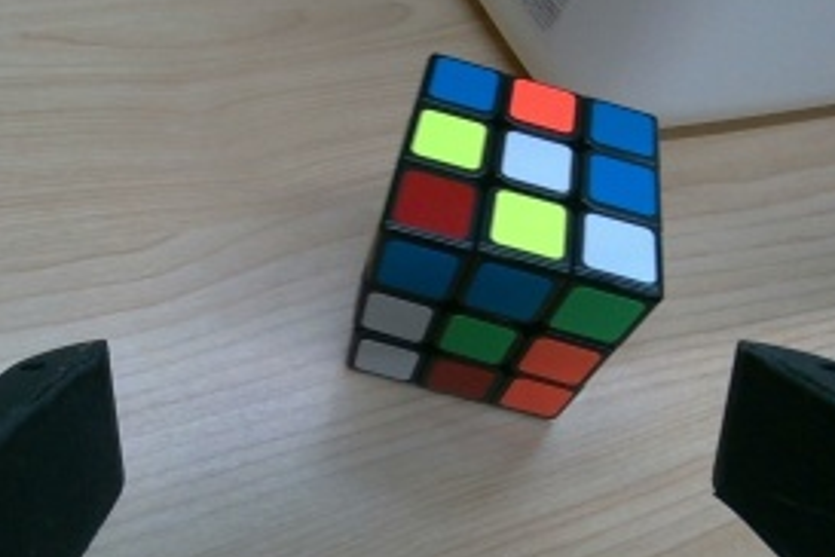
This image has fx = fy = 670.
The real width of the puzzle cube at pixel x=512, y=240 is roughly 2.2 in.
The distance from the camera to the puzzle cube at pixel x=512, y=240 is 5.0 in.
